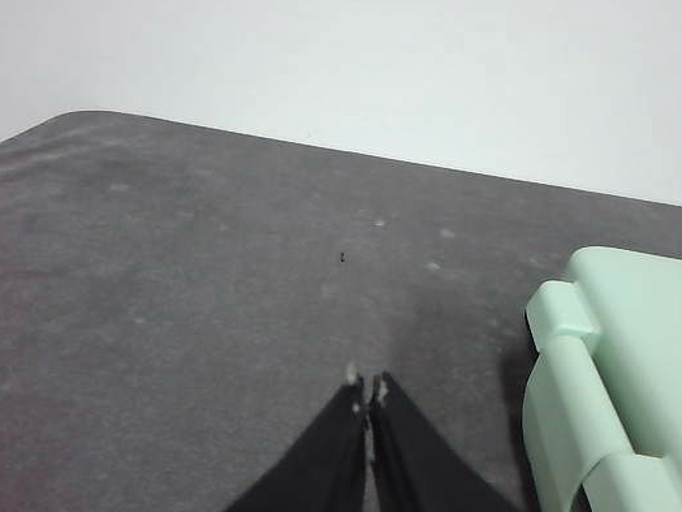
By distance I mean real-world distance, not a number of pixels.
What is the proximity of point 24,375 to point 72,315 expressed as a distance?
0.06m

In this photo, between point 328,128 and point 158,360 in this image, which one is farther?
point 328,128

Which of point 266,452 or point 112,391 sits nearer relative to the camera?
point 266,452

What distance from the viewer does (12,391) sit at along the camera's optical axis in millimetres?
307

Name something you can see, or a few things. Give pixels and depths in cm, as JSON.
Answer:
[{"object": "flat griddle", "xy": [673, 408], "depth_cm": 22.0}]

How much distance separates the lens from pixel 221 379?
332 millimetres

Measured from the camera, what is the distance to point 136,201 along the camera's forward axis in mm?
517

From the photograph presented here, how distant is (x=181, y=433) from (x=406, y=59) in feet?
1.65

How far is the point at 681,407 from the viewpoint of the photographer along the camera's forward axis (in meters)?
0.22

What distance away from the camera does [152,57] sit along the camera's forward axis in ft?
2.26

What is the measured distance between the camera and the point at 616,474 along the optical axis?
0.20 metres

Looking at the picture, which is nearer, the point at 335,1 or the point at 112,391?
the point at 112,391

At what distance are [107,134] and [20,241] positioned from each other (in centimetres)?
25.0

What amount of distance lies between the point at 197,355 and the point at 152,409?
4.8 cm

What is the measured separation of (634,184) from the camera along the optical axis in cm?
70.8

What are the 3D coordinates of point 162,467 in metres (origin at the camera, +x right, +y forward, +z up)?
(-0.081, 0.276, -0.096)

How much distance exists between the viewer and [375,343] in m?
0.38

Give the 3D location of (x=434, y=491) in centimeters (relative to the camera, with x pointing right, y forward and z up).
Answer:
(1.2, 7.7, -3.1)
